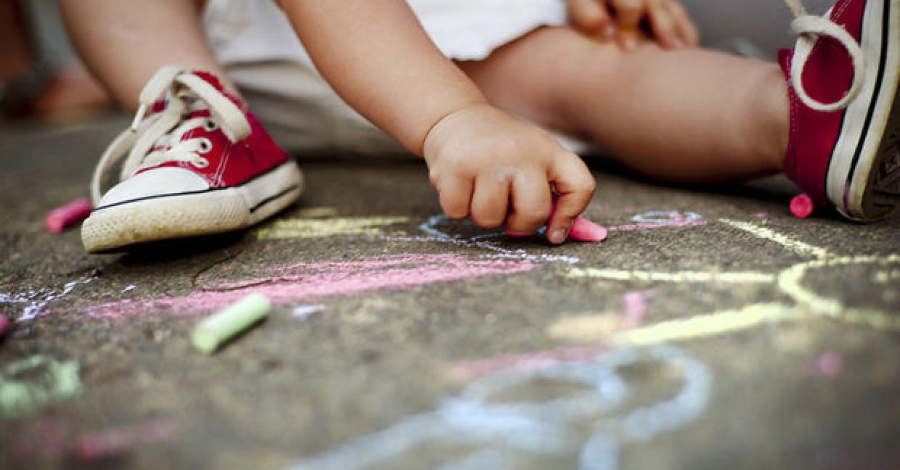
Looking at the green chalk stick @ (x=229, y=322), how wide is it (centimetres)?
Around 1.1cm
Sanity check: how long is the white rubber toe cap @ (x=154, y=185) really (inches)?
Around 2.1in
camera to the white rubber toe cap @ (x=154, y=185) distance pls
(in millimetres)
Around 440mm
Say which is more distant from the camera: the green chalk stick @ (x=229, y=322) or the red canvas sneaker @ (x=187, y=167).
The red canvas sneaker
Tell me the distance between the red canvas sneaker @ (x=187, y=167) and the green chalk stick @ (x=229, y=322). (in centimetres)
Around 14.1cm
